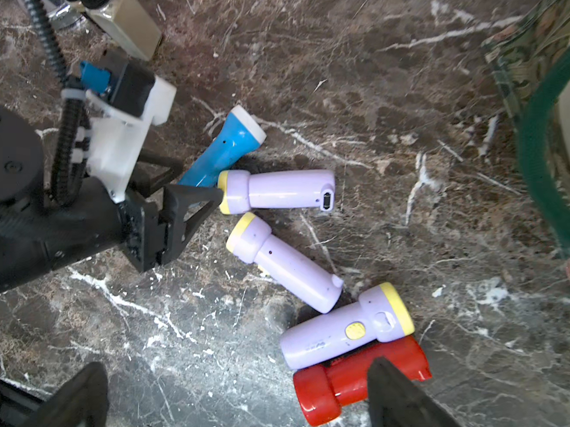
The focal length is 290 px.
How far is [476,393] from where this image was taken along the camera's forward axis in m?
0.308

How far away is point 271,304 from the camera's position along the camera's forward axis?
1.076ft

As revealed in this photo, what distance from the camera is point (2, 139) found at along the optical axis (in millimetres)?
112

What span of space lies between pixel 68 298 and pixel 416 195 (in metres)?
0.440

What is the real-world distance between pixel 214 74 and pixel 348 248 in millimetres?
252

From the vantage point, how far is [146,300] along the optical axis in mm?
339

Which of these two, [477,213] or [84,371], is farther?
[477,213]

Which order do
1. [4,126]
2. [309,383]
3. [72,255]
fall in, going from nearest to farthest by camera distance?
[4,126] → [72,255] → [309,383]

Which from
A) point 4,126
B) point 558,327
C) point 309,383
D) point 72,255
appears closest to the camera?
point 4,126

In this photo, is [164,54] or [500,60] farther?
[164,54]

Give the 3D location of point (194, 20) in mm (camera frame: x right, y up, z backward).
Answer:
(-119, 235, -362)

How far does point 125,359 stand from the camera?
1.103ft

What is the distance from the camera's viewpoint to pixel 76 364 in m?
0.342

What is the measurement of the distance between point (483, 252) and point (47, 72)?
58.9 cm

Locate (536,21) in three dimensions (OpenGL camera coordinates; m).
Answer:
(0.213, 0.155, -0.290)

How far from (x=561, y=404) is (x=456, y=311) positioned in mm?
104

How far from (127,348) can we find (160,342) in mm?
47

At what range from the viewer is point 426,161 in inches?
12.88

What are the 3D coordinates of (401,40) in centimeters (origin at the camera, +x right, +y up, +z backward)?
(12.2, 17.4, -33.9)

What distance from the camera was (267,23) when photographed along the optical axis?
0.353m

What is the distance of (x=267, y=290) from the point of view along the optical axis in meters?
0.329

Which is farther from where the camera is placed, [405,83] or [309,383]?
[405,83]

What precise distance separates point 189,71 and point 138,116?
20.2 cm
